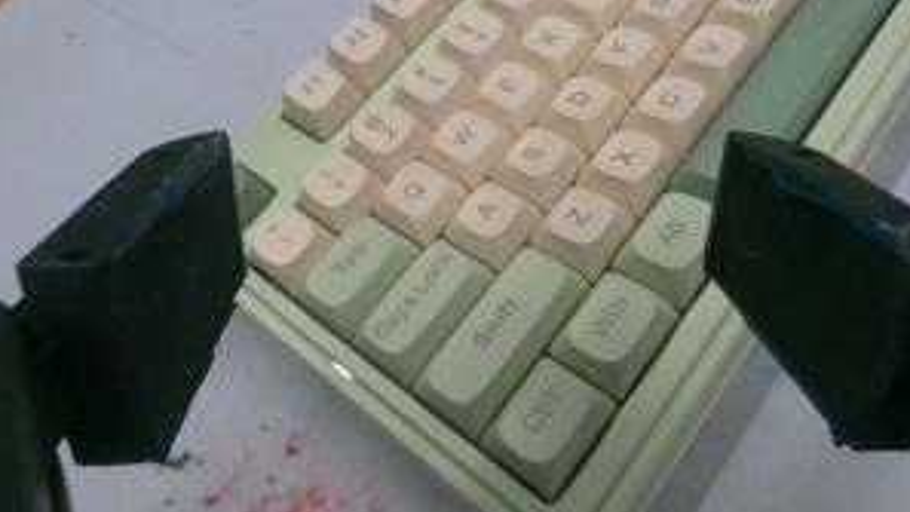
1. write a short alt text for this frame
A robot gripper's dark jaws frame the corner of a green and cream keyboard on a pale surface.
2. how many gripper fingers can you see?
Two gripper fingers are visible.
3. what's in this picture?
It shows part of a light green keyboard with cream and green keys, seen between two dark gripper fingers, with reddish specks on the pale surface below.
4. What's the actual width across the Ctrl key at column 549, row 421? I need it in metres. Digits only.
0.016
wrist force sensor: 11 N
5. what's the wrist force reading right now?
11 N
